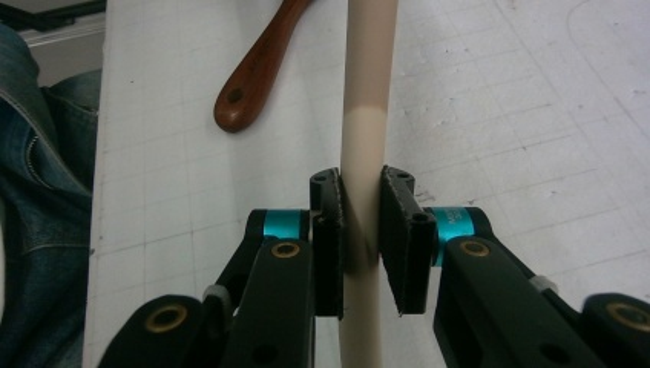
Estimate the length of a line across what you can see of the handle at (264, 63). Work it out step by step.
Real size ≈ 2.0 cm
Opposite edges: (246, 53), (277, 71)
Apparent size = sqrt((277 - 246)^2 + (71 - 53)^2) = 36 px
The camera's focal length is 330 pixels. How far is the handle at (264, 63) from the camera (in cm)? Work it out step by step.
Depth = focal length * real size / apparent size = 330 * 2.0 / 36 = 18.3 cm
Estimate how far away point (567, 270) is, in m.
0.138
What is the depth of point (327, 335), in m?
0.137
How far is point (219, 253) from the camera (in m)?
0.155
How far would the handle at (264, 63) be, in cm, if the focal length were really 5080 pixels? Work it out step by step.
Depth = focal length * real size / apparent size = 5080 * 2.0 / 36 = 282.2 cm
